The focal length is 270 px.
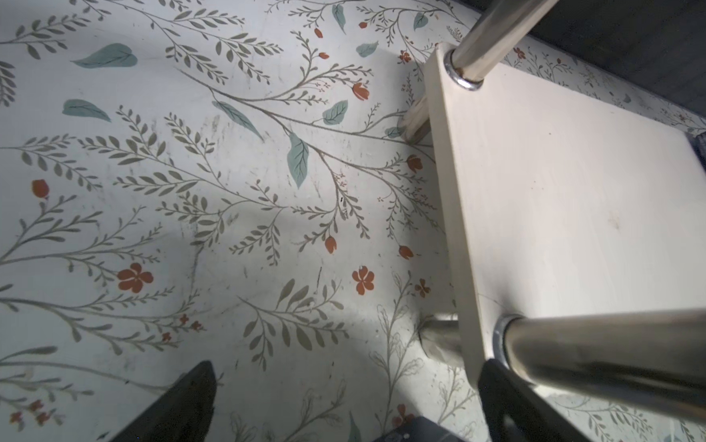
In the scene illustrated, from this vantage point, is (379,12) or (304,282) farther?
(379,12)

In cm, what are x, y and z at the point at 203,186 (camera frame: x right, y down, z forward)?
(-9.2, -2.0, 16.3)

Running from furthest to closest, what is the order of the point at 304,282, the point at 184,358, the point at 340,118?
the point at 340,118
the point at 304,282
the point at 184,358

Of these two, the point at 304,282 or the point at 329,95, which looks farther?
the point at 329,95

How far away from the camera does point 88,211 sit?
139 millimetres

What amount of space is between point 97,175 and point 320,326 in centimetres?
14.7

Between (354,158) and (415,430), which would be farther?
(354,158)

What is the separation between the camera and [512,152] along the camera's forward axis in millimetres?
171

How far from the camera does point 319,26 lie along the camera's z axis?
0.239 meters

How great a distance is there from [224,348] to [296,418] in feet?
0.169

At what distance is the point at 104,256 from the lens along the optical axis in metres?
0.135

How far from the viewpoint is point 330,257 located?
17.7 cm

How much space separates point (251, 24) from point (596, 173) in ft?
0.926

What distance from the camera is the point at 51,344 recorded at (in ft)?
0.389

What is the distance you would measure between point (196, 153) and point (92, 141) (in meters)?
0.052

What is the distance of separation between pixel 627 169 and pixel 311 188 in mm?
246

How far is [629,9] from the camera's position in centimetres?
38.4

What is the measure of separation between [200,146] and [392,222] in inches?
5.46

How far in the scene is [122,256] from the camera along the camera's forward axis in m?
0.138

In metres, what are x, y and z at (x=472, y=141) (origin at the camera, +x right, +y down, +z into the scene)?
(0.071, -0.044, 0.162)

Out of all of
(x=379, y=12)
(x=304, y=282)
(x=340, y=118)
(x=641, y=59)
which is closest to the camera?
(x=304, y=282)

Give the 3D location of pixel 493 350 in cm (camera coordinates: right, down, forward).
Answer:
(6.3, 5.4, 12.1)

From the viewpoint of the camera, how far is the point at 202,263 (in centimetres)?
15.0
